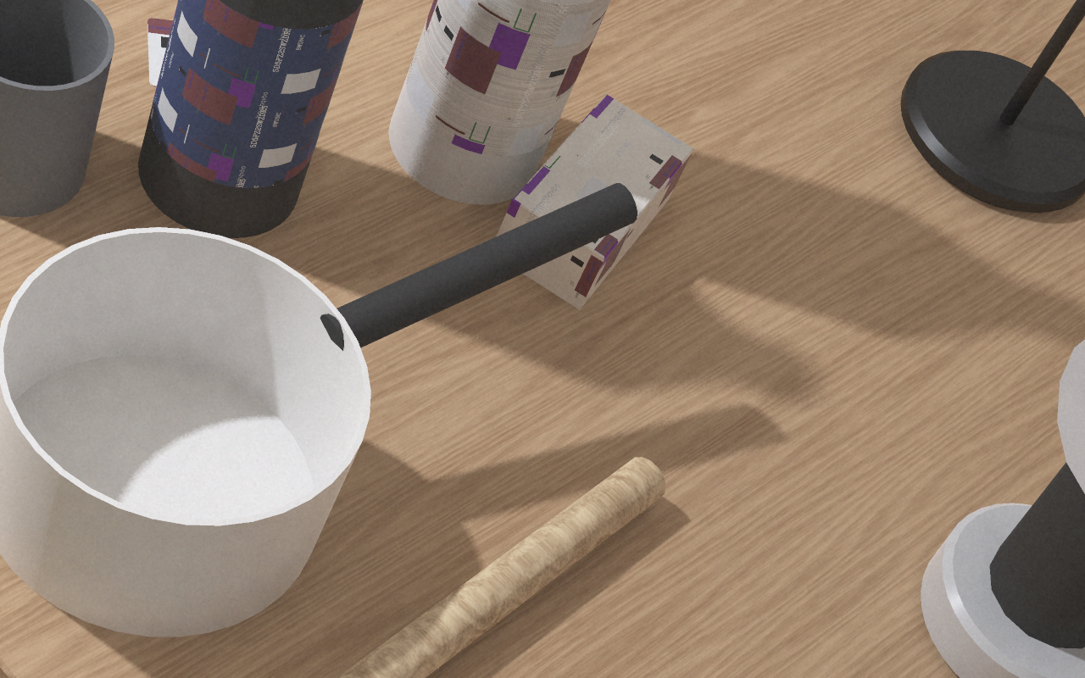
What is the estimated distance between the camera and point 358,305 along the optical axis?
1113 mm

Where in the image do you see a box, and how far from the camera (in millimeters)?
(590, 169), 1295 millimeters

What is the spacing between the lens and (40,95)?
114.5 centimetres

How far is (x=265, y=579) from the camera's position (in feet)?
3.525

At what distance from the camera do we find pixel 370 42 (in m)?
1.374

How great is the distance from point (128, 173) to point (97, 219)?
0.039 metres

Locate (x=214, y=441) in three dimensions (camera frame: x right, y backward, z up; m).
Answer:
(-0.161, -1.153, -0.051)

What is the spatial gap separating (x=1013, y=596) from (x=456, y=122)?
0.387m

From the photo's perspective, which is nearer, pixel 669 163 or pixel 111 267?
pixel 111 267

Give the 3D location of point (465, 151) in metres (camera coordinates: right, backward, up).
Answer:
(-0.042, -1.284, 0.103)

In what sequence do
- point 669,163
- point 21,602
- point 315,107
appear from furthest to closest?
point 669,163
point 315,107
point 21,602

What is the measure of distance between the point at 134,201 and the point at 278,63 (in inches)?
5.56

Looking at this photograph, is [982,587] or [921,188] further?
[921,188]

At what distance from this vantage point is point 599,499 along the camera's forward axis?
3.854 ft

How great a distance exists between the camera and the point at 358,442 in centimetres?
106.2

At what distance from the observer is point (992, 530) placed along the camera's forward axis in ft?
4.030

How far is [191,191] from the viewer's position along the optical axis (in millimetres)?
1221

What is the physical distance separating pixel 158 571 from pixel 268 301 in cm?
16.0
